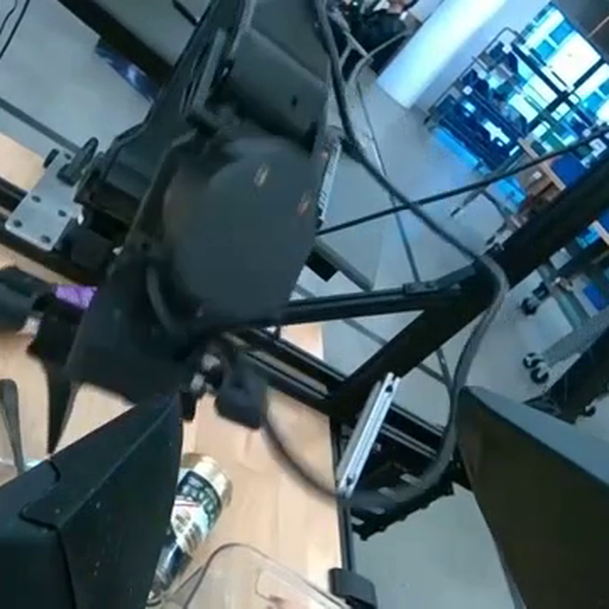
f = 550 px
You're trying to reach the small can at (202, 498). Move left or right? Tell me briefly.
Answer:
left
How far do you have to raise or lower the gripper, in its own frame, to point straight at the small can at (202, 498), in m? Answer in a sentence.
Answer:
Jog 0.227 metres down.
How much more must the gripper move forward for its fingers to be level with the small can at (202, 498), in m? Tell me briefly.
Answer:
Estimated 0.253 metres.
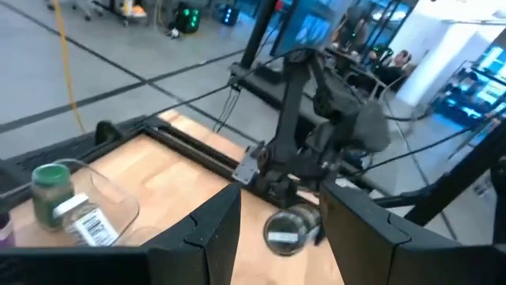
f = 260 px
You're trying to reach the spice jar at (51, 183). Move left or right? Tell me briefly.
Answer:
left
How much more must the gripper move forward for its fingers to be level with the spice jar at (51, 183), in m? Tell me briefly.
Answer:
Estimated 0.235 metres.
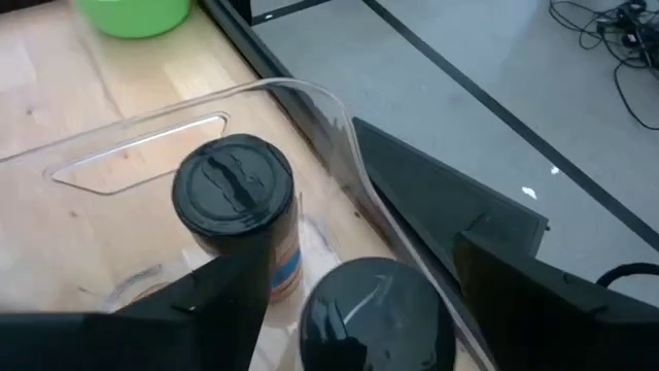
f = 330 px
You're trying to reach the black cap at (232, 191). Move left or right? Tell me briefly.
Answer:
left
How much more must the gripper move forward for its fingers to be level with the black cap at (232, 191), in m? Tell me briefly.
Answer:
Estimated 0.012 metres.
